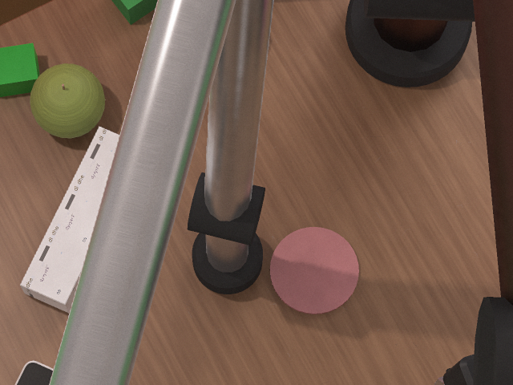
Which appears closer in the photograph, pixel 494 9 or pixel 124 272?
pixel 124 272

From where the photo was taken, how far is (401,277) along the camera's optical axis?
1535mm

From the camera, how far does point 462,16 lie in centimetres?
144.9

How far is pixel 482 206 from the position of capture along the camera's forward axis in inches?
61.32

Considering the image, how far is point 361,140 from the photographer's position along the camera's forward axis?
1.576 metres

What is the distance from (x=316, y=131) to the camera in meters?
1.579

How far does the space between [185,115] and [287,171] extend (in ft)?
2.484

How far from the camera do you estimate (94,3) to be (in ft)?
5.304

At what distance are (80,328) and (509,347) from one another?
0.294 meters

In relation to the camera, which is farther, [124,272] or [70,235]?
[70,235]

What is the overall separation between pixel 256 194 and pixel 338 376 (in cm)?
25.8

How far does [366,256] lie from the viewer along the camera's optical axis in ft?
5.055

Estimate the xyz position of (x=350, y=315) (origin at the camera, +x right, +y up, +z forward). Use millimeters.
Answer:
(94, -122, 1523)

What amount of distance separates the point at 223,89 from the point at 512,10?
254 millimetres

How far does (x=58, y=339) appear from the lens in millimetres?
1512

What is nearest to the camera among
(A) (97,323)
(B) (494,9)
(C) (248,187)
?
(A) (97,323)

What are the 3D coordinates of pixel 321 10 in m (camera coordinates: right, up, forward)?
(0.068, 0.192, 1.618)
